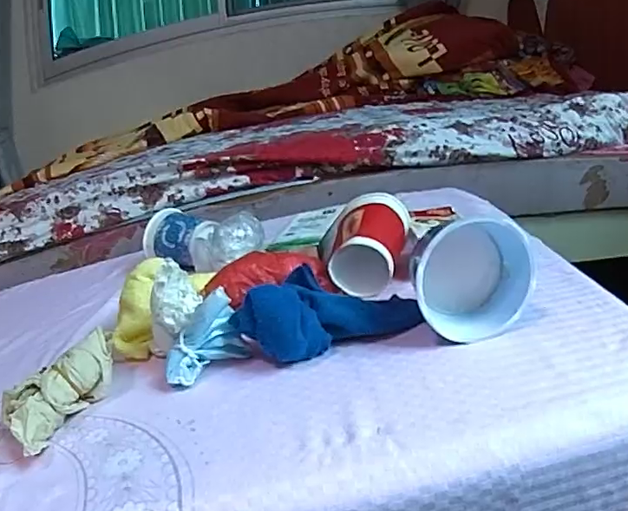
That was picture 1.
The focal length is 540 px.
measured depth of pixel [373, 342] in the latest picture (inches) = 15
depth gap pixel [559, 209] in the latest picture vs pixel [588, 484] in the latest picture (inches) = 23
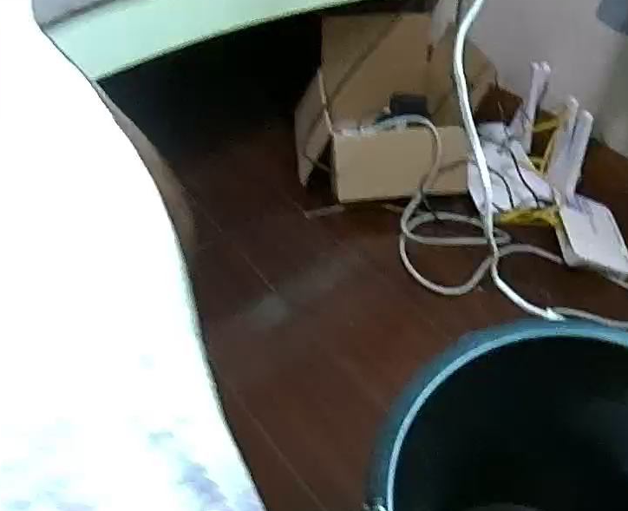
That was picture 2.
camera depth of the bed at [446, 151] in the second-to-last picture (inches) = 31
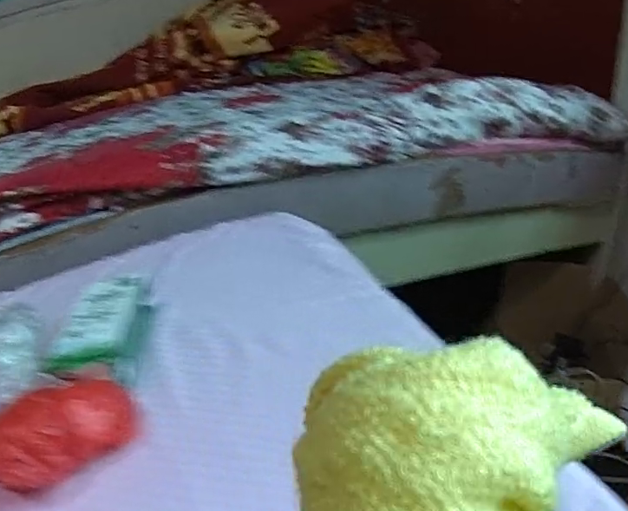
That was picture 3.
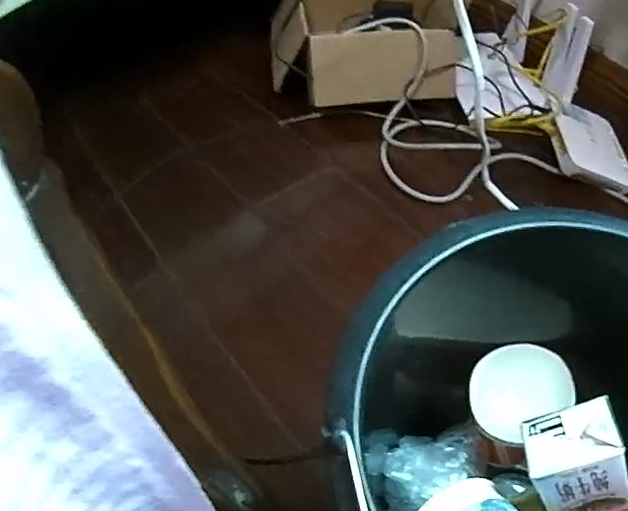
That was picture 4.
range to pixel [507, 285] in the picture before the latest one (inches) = 40
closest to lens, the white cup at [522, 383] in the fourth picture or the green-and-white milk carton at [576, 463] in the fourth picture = green-and-white milk carton
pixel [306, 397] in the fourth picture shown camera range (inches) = 18
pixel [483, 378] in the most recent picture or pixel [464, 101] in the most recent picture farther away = pixel [464, 101] in the most recent picture
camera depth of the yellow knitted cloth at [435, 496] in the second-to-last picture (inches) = 3
